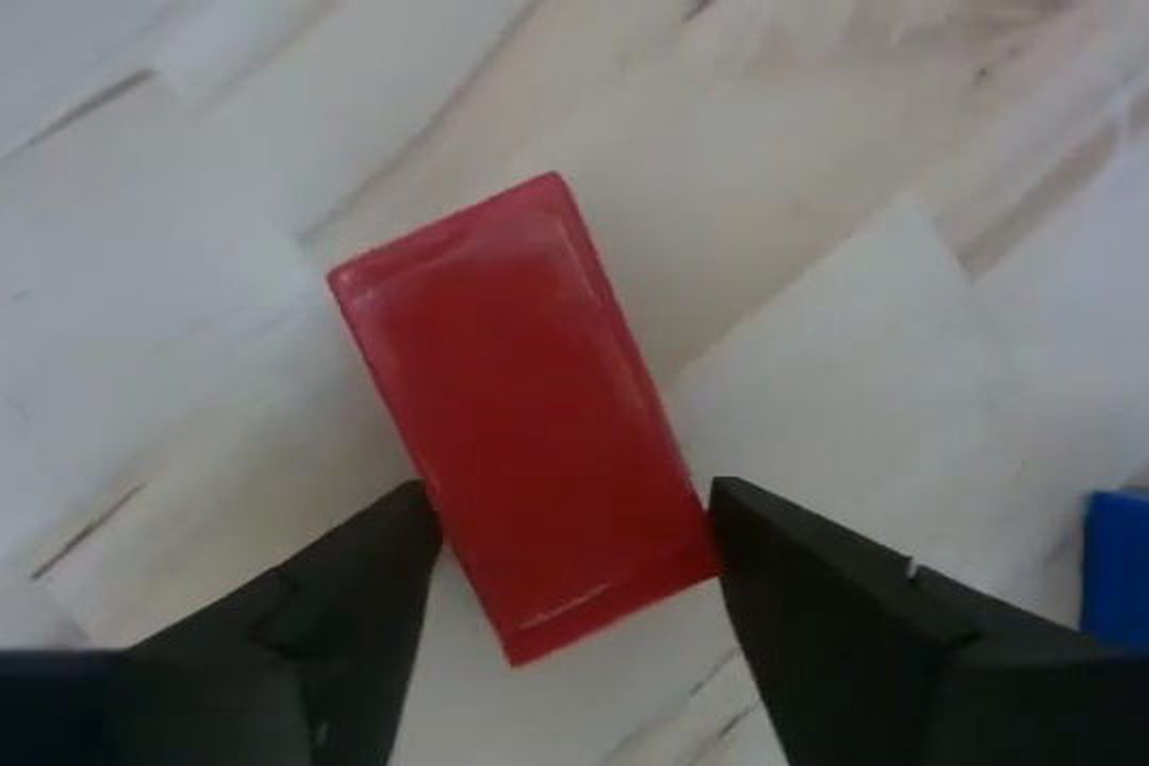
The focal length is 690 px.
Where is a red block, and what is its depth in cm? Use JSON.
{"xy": [479, 307], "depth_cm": 9.1}
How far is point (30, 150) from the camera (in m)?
0.10
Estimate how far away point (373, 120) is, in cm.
10.4
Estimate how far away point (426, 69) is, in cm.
10.4
